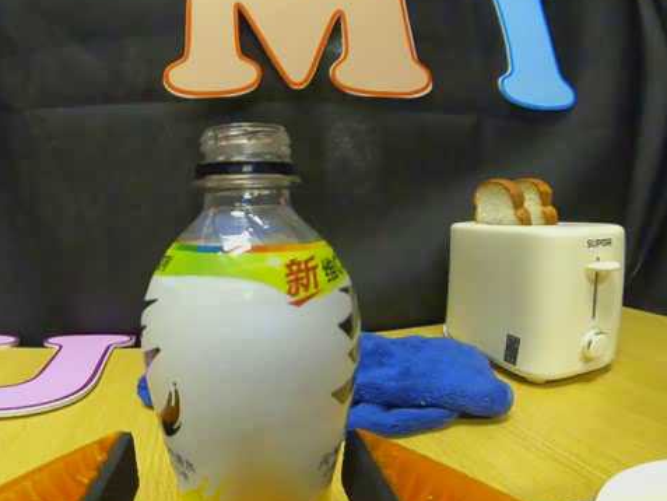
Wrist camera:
When the surface at (364, 277) and the surface at (550, 318) are compared by distance to the camera, the closer is the surface at (550, 318).
Looking through the camera, the surface at (543, 382) is about 41.5 cm away.
The estimated depth of the surface at (583, 67) from the camera is 69.5 cm.
The z-distance from the camera to the surface at (348, 154) is 58.9 cm.
A string stretched from the surface at (543, 382) to the surface at (270, 244) would measure 41.9 cm.
The camera is separated from the surface at (192, 245) by 10.8 cm.
Between the surface at (583, 67) and the surface at (192, 245), the distance is 87.9 cm.
The camera depth at the surface at (270, 244) is 10.8 cm.
